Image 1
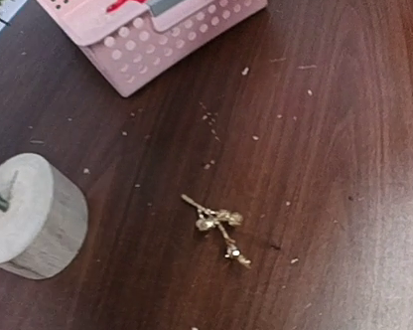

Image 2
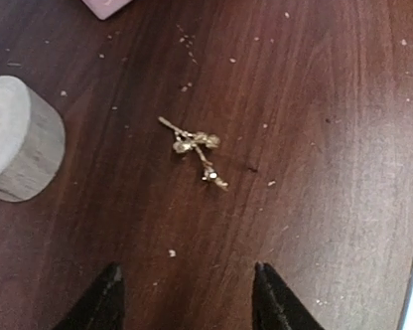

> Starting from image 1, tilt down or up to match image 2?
Down
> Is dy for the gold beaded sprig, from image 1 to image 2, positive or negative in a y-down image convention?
Negative
